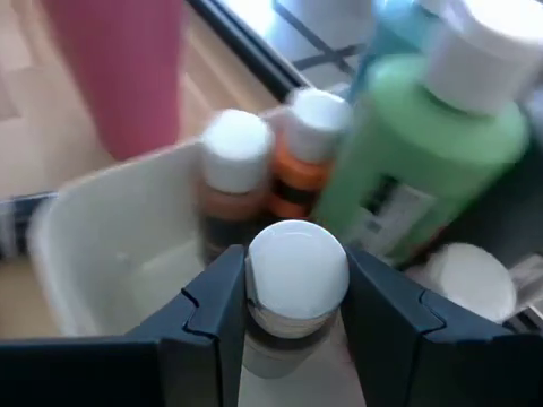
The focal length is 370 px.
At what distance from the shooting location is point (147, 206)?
176 mm

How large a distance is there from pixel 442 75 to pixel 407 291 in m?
0.059

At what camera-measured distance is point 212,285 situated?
78mm

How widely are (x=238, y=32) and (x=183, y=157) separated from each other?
21.9 centimetres

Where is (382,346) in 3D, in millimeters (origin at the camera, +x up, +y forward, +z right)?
(-30, 79, 24)

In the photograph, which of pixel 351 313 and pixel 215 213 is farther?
pixel 215 213

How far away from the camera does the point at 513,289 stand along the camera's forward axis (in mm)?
121

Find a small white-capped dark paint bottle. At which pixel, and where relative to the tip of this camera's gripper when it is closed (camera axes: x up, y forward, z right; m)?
(294, 271), offset (0.001, -0.018, -0.003)

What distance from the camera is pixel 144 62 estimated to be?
0.195m

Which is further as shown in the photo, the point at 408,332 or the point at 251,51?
the point at 251,51

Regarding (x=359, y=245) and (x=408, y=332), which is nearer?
(x=408, y=332)

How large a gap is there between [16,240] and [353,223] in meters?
0.169

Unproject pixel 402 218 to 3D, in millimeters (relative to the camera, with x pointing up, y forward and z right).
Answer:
(-5, 125, 44)

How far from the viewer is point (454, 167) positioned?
10.5 centimetres

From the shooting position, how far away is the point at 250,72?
332 millimetres

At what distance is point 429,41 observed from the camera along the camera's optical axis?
0.128 m

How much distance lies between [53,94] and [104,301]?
0.182 m

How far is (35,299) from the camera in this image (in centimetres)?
19.5
